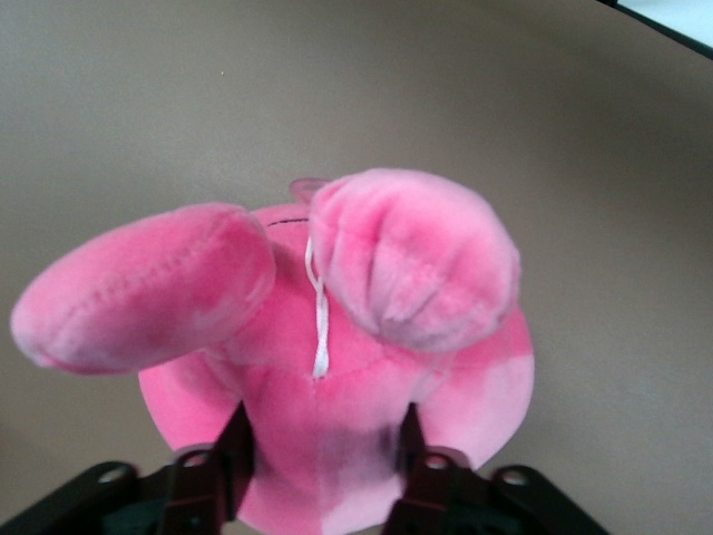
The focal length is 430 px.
**what's the gap in depth from the spot at x=486, y=410 to the spot at x=81, y=124**
13.1 centimeters

**Farther one, the spot at x=499, y=80 or the toy at x=334, y=368?**
The spot at x=499, y=80

**Of the two, the spot at x=189, y=25 and the spot at x=117, y=276, which one is farther back?**
The spot at x=189, y=25

**Give me the depth of the spot at x=687, y=410.**
26.2 centimeters

**I'm wondering how far the spot at x=486, y=410 is from the toy at x=334, y=368.**
6.3 centimeters

**Need depth of the spot at x=289, y=297 from the camera.**
15.7 centimeters

